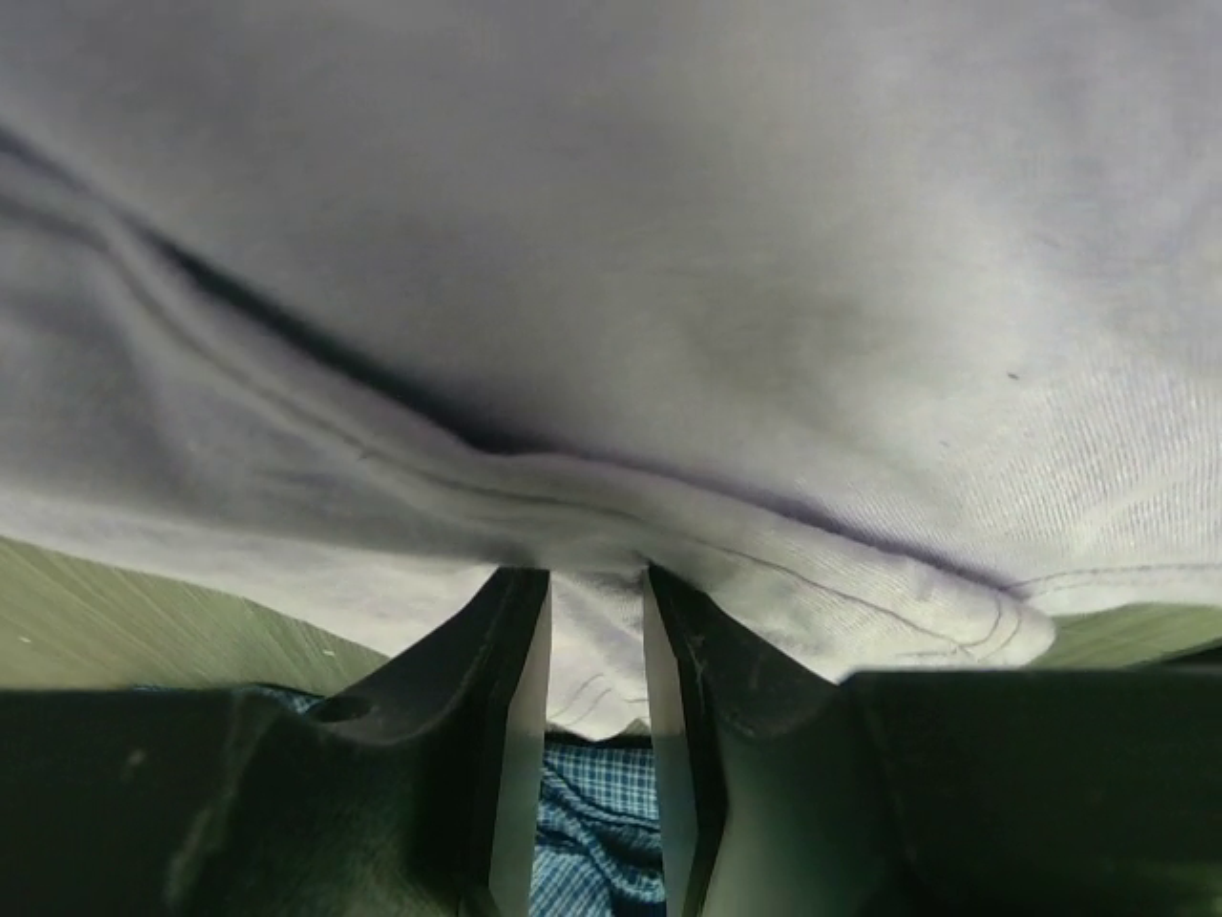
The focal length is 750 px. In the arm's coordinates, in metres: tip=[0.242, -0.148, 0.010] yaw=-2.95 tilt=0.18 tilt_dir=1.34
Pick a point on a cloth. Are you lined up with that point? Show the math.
Cloth: pixel (808, 306)
Going straight down, the gripper lands at: (596, 554)
Gap right in the image ≈ 0.028 m
Gap up in the image ≈ 0.063 m
Image right, in the arm's axes = (cos(yaw), sin(yaw)) = (cos(-2.95), sin(-2.95)) = (-0.982, -0.190)
Image up, in the arm's axes = (-sin(yaw), cos(yaw)) = (0.190, -0.982)
Move = gap right · image right + gap up · image up = 0.028 · (-0.982, -0.190) + 0.063 · (0.190, -0.982) = (-0.016, -0.067) m
Goal = tip + move = (0.242, -0.148) + (-0.016, -0.067) = (0.226, -0.215) m
Length of the move = √((-0.016)² + (-0.067)²) = 0.069 m
Lined up (within 0.02 m)? 0.069 ≥ 0.02, so no
